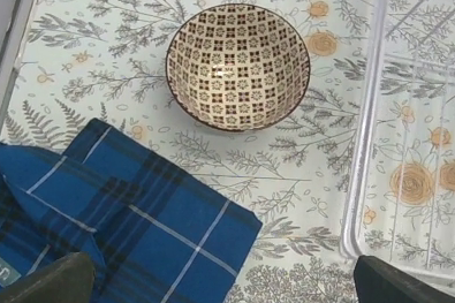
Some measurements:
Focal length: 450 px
Can I get the width of the reddish-brown patterned bowl at pixel (237, 58)? A rough figure will do. Spell it out. -> Twelve centimetres.
What's the distance to the blue cloth at pixel (168, 242) from the camera position? A rough figure will do. Spell it out. -> Thirty-six centimetres.
